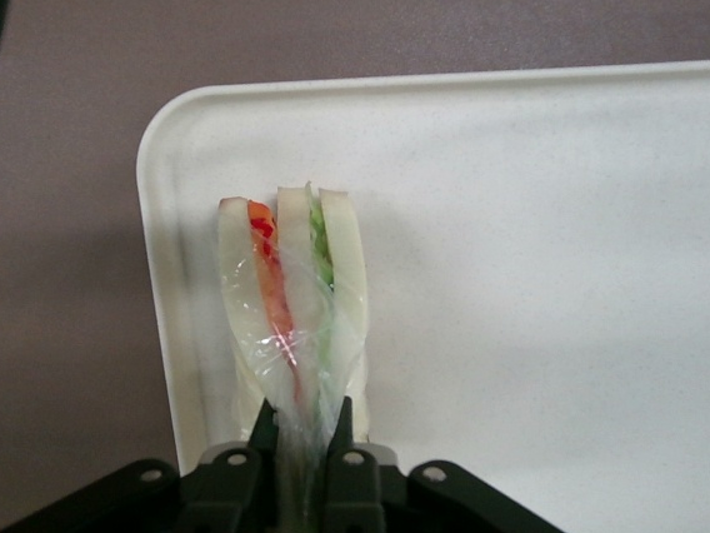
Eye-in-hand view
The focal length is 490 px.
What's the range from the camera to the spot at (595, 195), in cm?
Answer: 20.0 centimeters
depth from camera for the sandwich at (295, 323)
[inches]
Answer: 6.0 inches
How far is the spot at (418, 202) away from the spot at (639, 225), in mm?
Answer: 93 millimeters
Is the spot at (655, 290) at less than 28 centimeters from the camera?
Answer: yep
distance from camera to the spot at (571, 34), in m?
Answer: 0.189 meters
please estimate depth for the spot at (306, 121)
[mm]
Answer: 196 millimeters
